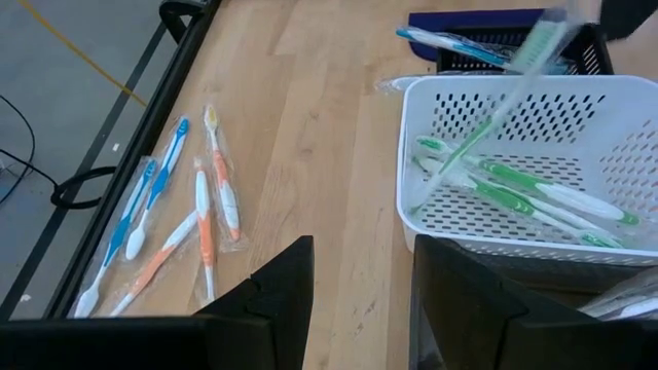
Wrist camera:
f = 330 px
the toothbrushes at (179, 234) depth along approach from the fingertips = 21 centimetres
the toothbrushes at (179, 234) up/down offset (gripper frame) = 11 centimetres down
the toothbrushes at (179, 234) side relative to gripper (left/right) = Left
